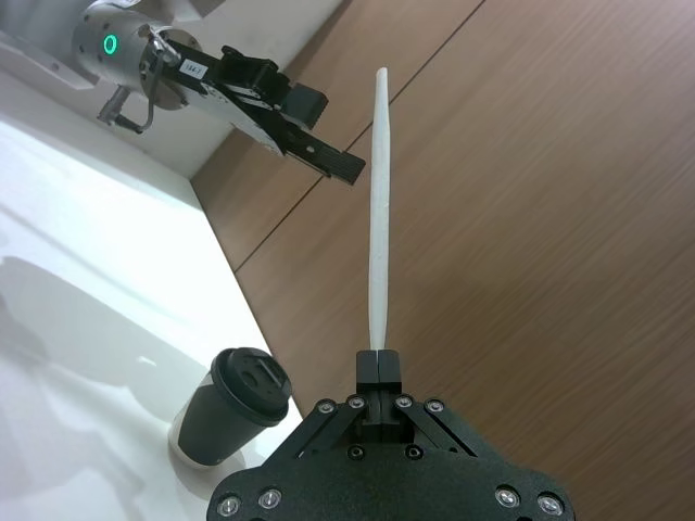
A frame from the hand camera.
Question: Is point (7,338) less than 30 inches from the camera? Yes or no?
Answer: yes

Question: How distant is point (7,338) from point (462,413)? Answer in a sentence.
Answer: As the crow flies, point (462,413) to point (7,338) is 18.3 inches.

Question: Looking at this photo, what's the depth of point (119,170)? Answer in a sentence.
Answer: From the viewpoint of this photo, point (119,170) is 30.9 inches away.

